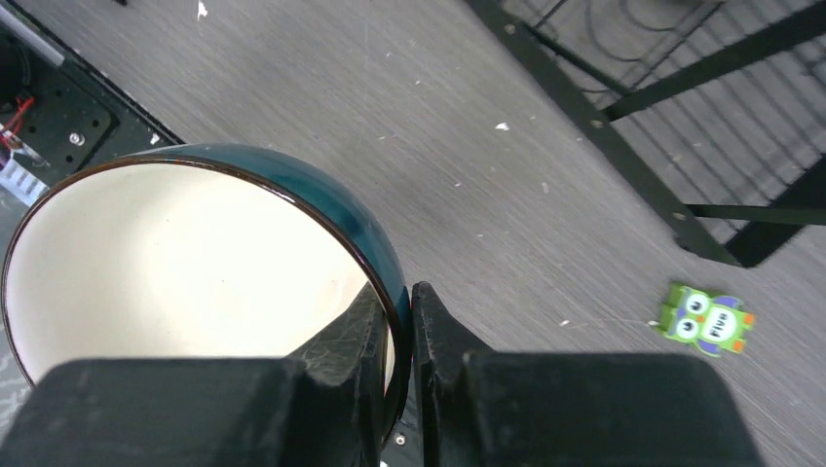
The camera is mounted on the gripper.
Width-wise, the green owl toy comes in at 4.6 centimetres.
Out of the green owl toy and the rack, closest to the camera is the rack.
